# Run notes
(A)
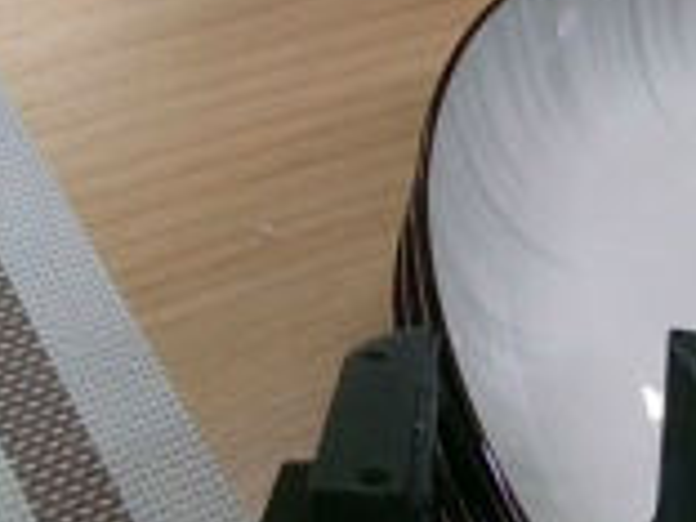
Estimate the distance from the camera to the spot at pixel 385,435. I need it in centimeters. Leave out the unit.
7.7
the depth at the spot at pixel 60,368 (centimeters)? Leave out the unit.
15.5
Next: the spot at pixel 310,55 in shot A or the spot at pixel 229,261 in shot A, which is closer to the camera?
spot at pixel 229,261 in shot A
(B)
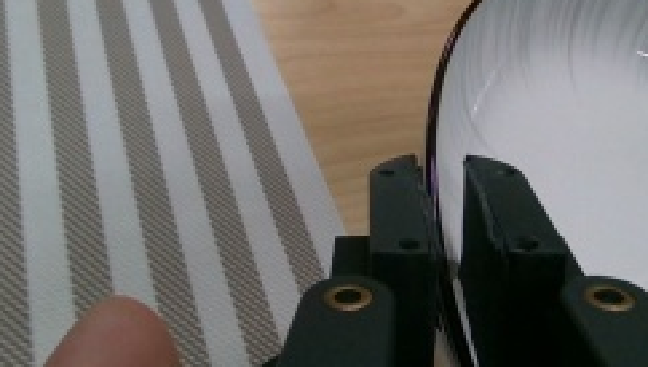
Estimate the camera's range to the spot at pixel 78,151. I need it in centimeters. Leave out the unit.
21.6
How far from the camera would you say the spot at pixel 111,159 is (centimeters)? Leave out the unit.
21.7
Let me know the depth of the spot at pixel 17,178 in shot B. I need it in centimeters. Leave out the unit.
20.4
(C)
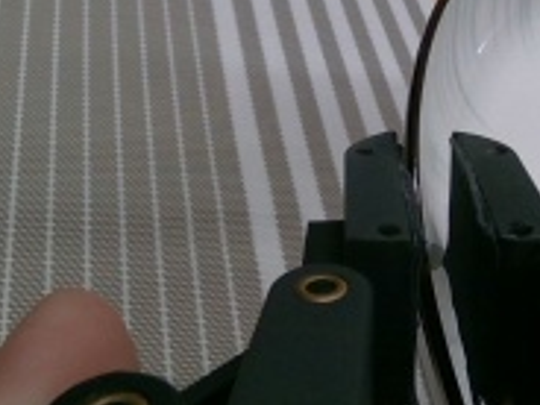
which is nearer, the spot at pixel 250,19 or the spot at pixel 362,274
spot at pixel 362,274
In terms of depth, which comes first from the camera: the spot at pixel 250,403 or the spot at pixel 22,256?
spot at pixel 250,403
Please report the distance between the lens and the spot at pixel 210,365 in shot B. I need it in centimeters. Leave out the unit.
18.0
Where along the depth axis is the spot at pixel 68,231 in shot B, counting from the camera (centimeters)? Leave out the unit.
19.6
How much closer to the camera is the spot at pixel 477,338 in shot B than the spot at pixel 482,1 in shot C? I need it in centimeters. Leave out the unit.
7.3
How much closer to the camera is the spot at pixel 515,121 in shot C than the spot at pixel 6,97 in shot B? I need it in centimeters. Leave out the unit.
6.2
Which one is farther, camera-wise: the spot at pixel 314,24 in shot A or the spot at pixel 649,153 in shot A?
spot at pixel 314,24 in shot A
